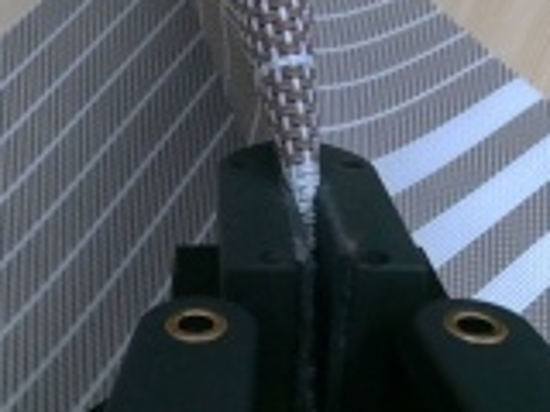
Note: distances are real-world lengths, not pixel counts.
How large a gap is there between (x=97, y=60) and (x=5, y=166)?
1.90 inches

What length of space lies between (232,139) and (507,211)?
0.286 feet

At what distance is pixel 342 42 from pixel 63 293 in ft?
0.43

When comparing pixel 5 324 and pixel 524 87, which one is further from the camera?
pixel 524 87

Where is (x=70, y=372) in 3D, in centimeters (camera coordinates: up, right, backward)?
(-3.9, -4.9, -17.7)

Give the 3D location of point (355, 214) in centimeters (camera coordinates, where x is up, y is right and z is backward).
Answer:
(-0.1, 1.0, -9.2)

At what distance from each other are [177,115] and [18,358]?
8.9 cm

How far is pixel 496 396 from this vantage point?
0.213ft

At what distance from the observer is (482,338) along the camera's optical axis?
0.239 ft

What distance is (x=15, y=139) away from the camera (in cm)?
21.2

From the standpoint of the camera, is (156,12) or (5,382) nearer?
(5,382)

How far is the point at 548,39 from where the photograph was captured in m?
0.28

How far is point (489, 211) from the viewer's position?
233mm

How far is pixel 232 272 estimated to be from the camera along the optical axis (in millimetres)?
80

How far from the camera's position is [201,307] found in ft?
0.25

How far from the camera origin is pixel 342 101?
244 mm

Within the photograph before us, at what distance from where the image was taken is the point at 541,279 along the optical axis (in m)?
0.22

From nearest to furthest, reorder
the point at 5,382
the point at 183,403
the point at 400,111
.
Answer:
the point at 183,403
the point at 5,382
the point at 400,111

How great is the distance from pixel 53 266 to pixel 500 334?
0.14 meters

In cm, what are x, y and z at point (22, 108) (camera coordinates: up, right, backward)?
(2.9, -7.6, -21.8)

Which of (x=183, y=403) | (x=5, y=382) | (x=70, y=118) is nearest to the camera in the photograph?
(x=183, y=403)

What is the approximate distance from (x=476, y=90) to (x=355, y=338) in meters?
0.20
